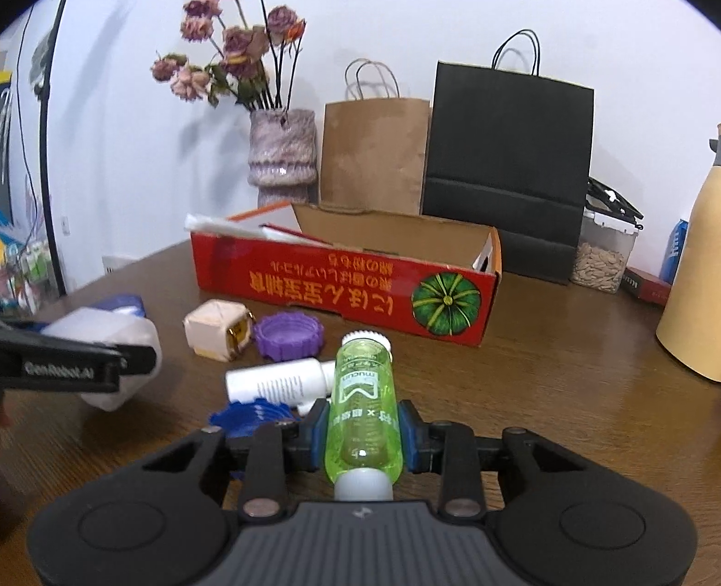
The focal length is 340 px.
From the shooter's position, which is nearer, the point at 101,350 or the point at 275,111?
the point at 101,350

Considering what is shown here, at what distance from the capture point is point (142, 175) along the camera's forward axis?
2.800 ft

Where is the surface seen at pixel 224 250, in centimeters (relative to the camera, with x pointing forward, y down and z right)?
(34.4, -4.8, -14.5)

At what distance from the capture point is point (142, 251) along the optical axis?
0.964m

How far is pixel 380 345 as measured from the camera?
0.174 m

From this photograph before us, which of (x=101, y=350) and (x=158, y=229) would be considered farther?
(x=158, y=229)

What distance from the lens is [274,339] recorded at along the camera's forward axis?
0.831ft

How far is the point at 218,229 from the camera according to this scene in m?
0.307

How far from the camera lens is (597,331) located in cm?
33.2

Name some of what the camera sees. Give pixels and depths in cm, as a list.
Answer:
- white bottle (280,383): 19.6 cm
- green spray bottle (363,399): 12.8 cm

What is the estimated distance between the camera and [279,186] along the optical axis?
59.6 centimetres

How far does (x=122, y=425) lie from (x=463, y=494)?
22.2 cm

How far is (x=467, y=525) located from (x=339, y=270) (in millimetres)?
267

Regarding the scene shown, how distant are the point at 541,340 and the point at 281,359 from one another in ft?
0.818

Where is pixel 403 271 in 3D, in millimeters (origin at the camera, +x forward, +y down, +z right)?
(285, -18, 35)

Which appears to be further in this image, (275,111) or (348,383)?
(275,111)

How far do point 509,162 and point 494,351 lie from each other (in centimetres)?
32.1

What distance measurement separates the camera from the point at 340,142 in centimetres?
59.4
